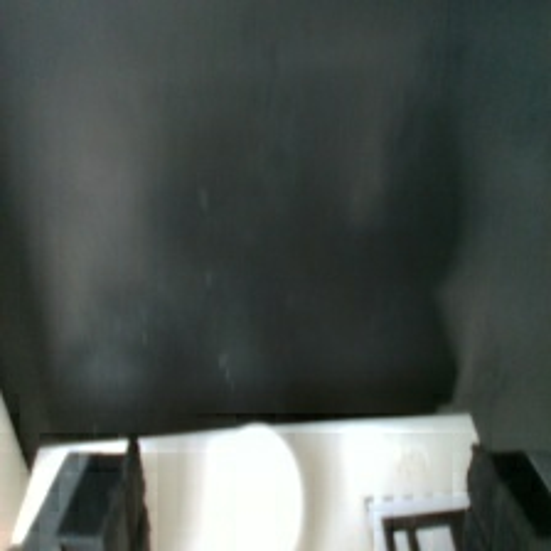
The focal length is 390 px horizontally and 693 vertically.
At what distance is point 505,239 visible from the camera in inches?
3.57

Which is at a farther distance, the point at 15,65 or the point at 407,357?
the point at 407,357

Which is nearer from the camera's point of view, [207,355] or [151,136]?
[151,136]

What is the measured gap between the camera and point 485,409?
110 mm

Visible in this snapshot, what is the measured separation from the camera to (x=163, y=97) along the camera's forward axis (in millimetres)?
74

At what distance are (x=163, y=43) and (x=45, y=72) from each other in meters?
0.022

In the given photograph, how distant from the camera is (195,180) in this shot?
0.081 m

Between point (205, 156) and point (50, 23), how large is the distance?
0.097 ft

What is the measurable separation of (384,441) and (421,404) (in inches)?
0.62

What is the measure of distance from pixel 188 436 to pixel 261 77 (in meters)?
0.057

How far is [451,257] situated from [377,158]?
0.97 inches

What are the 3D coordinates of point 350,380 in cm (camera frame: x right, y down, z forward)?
(1.9, 1.6, 10.3)

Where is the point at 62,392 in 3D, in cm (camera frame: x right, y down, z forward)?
(-5.5, 1.7, 9.9)

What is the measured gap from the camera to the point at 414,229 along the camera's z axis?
3.47 inches

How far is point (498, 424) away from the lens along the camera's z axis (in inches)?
4.43

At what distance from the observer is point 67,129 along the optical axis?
7.5 centimetres

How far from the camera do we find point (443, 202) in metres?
0.086

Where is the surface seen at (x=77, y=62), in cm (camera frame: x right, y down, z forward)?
(-3.7, -2.1, 7.1)

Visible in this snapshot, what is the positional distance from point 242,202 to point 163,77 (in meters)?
0.021

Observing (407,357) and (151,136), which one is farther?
(407,357)

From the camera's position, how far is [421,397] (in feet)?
0.341
